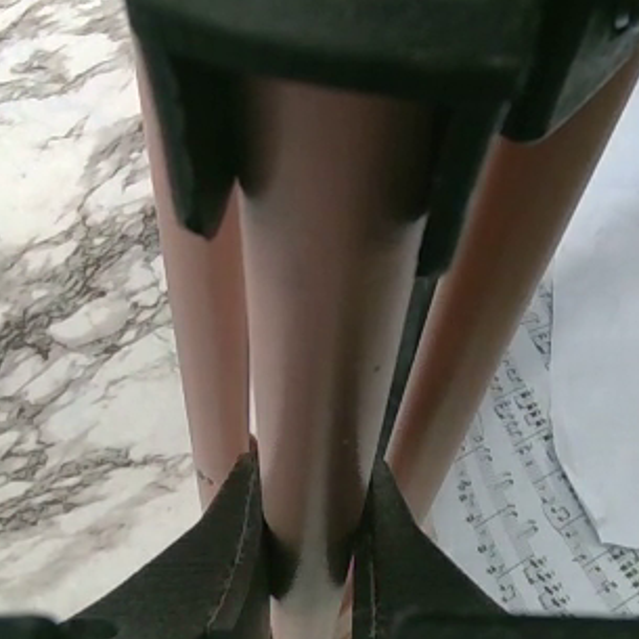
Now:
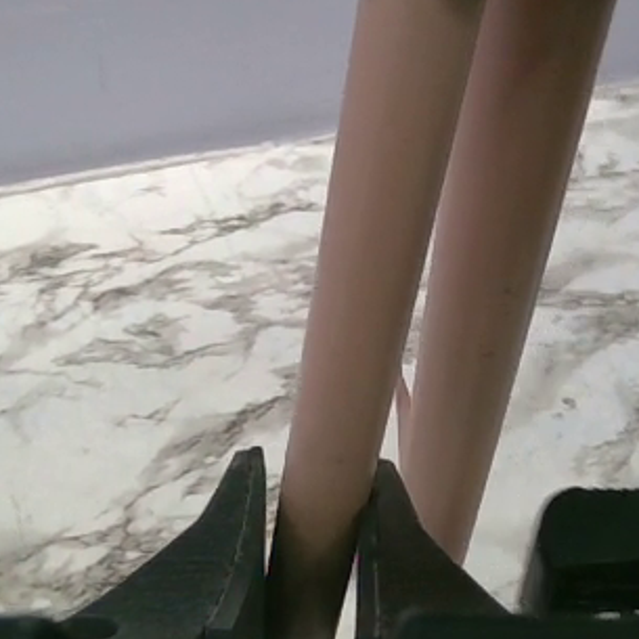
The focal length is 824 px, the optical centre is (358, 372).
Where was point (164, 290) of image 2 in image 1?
[33, 28]
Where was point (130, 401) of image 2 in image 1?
[45, 127]
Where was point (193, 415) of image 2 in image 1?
[105, 125]
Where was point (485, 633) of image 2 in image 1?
on the gripper
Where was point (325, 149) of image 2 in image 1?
out of view
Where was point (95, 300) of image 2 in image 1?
out of view
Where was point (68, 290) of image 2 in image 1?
out of view
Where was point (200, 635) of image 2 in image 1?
on the gripper
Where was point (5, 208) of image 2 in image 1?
out of view
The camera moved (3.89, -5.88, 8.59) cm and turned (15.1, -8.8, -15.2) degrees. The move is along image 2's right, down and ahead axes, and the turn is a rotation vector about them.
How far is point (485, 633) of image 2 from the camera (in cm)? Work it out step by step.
Match in image 1: it moves with the camera, so can't triangulate
Depth ≈ 3.3 cm
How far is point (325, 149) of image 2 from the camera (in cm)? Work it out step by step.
Match in image 1: out of view, so can't triangulate
Depth ≈ 60.0 cm
